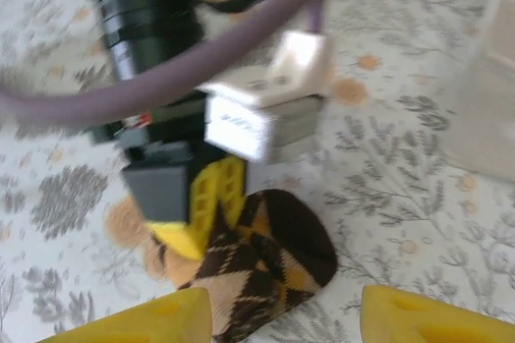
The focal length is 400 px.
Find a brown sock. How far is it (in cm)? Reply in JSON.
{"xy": [263, 267], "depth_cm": 23.7}
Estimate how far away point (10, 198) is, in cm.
31.8
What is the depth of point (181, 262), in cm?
24.3
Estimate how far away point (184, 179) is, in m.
0.208
